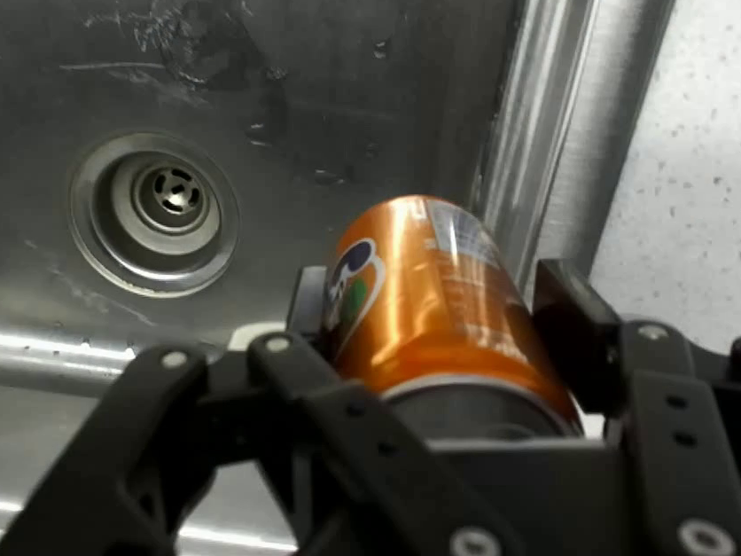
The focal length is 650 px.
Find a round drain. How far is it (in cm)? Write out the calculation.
Pixel: (152, 195)
Opposite edges: (71, 215), (237, 215)
Apparent size = 237 - 71 = 166 px
Physical size ≈ 10.9 cm
Depth = focal length * physical size / apparent size = 650 * 10.9 / 166 = 42.7 cm
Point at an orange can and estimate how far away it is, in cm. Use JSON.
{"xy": [427, 319], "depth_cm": 13.7}
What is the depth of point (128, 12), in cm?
35.8
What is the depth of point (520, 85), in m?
0.253
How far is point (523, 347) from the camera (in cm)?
13.5
